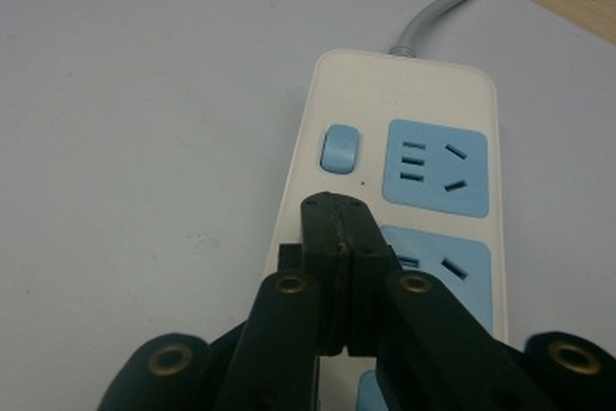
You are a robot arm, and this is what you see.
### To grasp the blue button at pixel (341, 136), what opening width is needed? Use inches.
0.4 in

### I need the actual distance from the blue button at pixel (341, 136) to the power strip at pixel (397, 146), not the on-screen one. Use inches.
0.8 in

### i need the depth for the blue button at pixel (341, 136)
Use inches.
5.0 in

